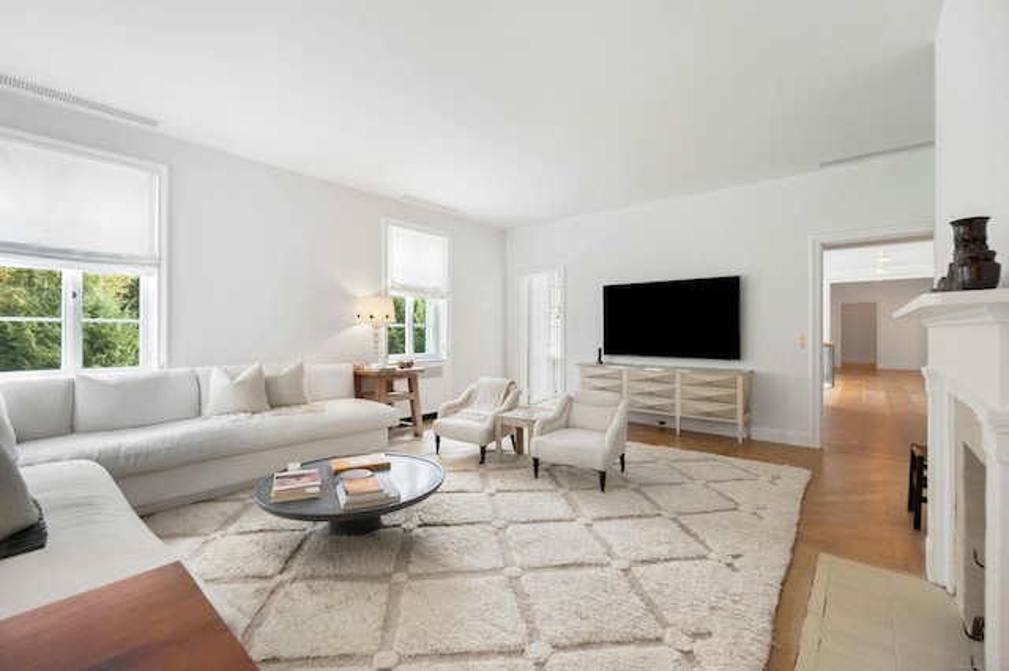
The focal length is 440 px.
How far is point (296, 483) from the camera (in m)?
2.383
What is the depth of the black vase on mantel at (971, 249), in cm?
132.5
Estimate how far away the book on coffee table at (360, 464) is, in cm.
282.0
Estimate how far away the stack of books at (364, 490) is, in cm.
231.2
